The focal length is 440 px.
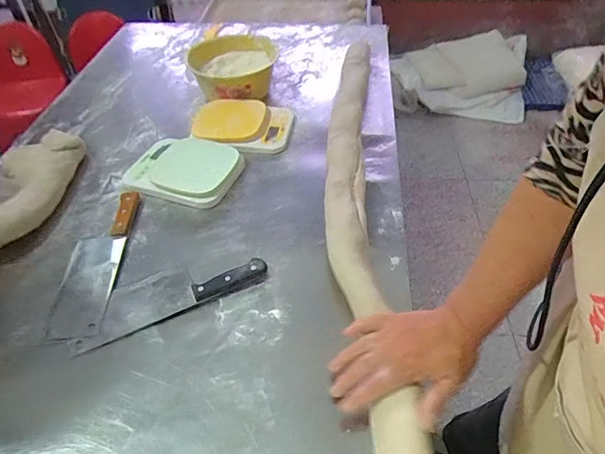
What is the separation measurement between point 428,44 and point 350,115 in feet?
6.24

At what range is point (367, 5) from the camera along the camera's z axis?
149.8 centimetres

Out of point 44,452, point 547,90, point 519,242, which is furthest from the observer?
point 547,90

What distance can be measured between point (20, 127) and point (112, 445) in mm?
2093

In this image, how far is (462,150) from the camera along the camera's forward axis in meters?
2.09

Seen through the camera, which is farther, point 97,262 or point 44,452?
point 97,262

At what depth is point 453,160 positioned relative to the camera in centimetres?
203.5

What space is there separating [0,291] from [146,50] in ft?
2.75

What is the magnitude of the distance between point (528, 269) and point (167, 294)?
46.3 centimetres

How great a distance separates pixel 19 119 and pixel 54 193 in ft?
5.49

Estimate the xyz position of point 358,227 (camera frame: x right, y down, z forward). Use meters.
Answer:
(0.084, 0.001, 0.652)

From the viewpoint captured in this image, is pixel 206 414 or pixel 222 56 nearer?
pixel 206 414

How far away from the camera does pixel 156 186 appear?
77.4 cm

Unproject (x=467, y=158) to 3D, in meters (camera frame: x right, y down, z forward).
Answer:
(0.778, -0.325, 2.052)

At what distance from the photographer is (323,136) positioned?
2.883ft

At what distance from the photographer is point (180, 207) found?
2.479ft

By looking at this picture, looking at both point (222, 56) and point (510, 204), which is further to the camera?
point (222, 56)

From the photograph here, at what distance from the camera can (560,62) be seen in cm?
203.7

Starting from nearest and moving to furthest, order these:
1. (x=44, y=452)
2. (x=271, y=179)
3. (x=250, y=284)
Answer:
(x=44, y=452)
(x=250, y=284)
(x=271, y=179)

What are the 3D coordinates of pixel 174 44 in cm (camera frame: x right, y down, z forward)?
(-35.9, -51.4, 122.5)

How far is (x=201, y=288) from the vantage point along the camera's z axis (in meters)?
0.61

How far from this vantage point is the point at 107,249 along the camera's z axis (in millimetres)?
684

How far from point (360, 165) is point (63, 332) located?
0.53m
